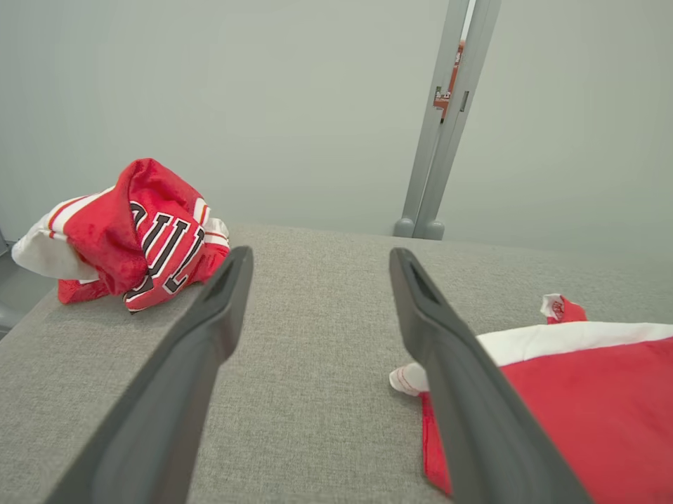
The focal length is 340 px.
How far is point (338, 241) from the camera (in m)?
0.404
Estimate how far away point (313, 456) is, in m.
0.199
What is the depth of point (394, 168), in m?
0.675
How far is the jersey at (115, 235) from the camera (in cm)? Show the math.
True size ≈ 9.8 cm
Edges: (92, 194), (155, 305)
Size in pixels = √((155 - 92)² + (305 - 194)²) = 128 px
Depth = focal length · true size / size in pixels = 340 · 9.8 / 128 = 26.0 cm
